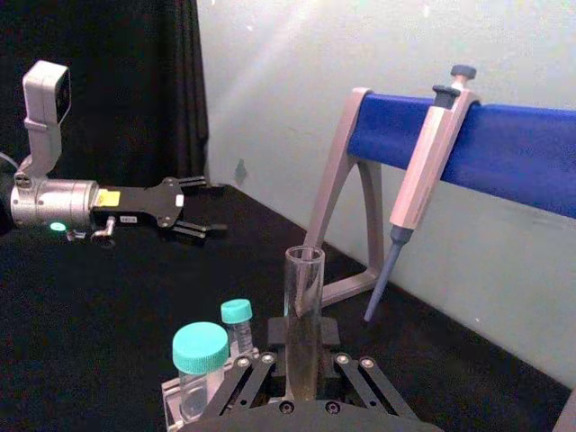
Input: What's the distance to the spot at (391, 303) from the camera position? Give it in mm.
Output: 475 mm
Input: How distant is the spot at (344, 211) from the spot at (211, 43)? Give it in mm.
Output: 584 mm
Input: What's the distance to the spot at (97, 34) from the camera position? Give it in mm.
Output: 824 mm
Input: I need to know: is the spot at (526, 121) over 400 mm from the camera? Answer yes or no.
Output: no
